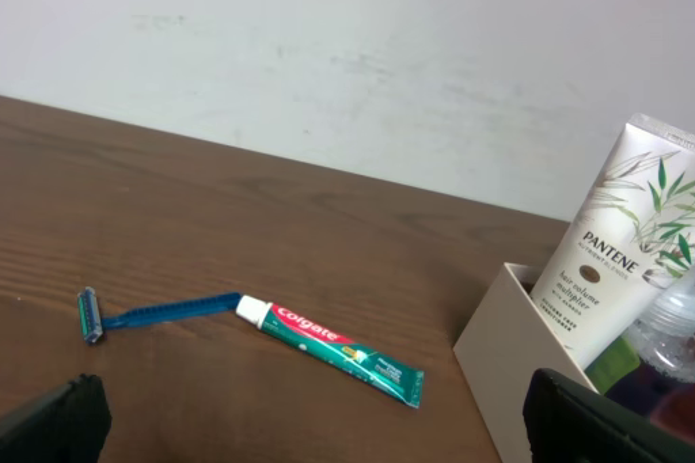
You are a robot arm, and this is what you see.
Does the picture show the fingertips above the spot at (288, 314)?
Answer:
No.
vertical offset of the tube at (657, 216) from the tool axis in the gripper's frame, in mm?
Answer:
It's 20 mm down in the gripper's frame.
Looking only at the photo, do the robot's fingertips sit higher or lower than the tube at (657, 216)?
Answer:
In the photo, the robot's fingertips appear lower than the tube at (657, 216).
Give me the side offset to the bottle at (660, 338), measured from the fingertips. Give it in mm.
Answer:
It comes to 209 mm to the right.
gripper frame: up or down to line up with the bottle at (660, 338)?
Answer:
Move the gripper down.
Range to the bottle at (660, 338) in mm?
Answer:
That's 258 mm.
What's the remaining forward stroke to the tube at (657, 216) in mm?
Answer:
Approx. 146 mm.
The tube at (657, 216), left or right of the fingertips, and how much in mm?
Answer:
Should be 190 mm to the right.
